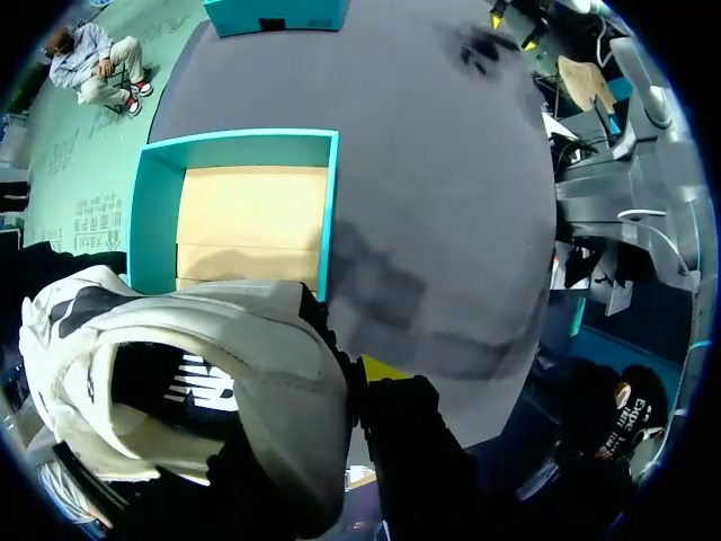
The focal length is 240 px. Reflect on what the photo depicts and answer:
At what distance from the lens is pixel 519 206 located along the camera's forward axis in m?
0.444

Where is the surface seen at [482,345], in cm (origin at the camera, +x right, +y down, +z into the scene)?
(30.5, 17.6, 47.4)

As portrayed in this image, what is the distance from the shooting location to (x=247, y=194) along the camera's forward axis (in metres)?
0.368

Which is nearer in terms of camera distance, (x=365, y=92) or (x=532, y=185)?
(x=365, y=92)

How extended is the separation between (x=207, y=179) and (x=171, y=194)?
7.4 centimetres

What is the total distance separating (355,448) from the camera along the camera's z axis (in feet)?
1.554

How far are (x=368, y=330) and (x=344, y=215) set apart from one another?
0.212 meters

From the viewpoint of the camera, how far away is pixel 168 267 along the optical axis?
33.9 centimetres

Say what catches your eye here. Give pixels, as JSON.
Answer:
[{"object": "shoe", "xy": [190, 372]}]

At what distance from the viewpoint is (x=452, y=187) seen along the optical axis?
1.369ft

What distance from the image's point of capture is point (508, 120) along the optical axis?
41.4 cm

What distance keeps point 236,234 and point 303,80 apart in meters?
0.329

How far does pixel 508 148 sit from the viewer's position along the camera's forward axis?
42.3cm

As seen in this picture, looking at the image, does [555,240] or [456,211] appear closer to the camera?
[456,211]

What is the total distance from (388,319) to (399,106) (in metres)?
0.418

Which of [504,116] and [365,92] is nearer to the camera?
[365,92]

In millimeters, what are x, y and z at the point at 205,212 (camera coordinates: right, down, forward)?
(-261, -103, 362)

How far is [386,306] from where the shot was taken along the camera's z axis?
0.431 meters
